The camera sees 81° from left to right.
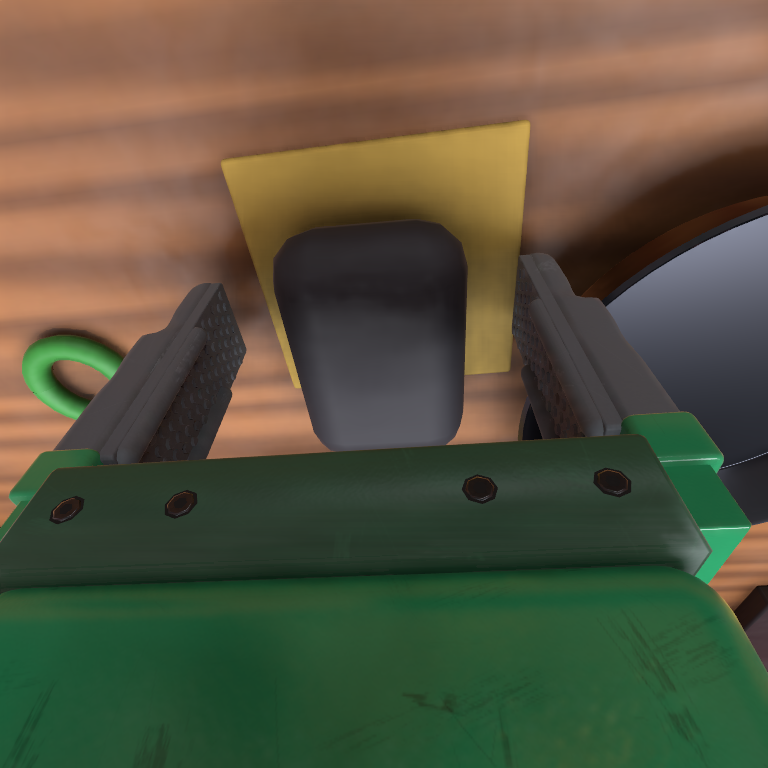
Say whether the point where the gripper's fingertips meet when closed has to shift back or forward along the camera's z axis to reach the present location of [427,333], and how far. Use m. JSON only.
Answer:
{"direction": "back", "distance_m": 0.018}

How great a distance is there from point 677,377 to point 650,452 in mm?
139

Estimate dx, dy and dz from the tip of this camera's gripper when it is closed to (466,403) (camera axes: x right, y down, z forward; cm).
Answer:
(4.0, 3.5, 4.4)

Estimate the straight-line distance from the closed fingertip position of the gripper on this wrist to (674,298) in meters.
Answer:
0.10

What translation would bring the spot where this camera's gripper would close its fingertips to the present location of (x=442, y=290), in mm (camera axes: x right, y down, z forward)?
(21, 0, -26)

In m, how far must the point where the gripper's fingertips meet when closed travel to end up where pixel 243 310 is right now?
0.05

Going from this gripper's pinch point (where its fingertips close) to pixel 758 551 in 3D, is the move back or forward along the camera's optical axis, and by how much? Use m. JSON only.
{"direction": "forward", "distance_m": 0.120}

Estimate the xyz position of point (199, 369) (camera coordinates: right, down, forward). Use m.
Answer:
(-0.052, -0.004, 0.125)

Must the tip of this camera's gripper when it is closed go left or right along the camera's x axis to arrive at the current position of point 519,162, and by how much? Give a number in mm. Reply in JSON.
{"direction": "right", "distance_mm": 44}

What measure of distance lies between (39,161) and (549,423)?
0.546 feet

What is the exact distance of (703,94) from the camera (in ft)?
0.39

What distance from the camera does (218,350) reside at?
140mm

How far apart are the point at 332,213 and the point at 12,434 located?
195mm

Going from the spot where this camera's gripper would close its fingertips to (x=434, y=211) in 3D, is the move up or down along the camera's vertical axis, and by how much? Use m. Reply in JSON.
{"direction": "up", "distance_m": 0.027}

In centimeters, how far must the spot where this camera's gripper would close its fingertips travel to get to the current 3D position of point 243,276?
4.7

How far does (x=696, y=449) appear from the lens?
0.07 m

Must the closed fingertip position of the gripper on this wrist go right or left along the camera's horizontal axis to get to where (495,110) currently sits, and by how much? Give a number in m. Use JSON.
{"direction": "right", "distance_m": 0.035}

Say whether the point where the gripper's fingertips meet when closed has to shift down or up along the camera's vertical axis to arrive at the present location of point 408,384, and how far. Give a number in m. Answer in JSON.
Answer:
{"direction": "down", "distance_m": 0.027}

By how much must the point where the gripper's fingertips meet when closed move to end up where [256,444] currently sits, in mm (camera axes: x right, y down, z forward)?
(-58, 56, 64)

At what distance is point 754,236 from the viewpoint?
0.459 ft
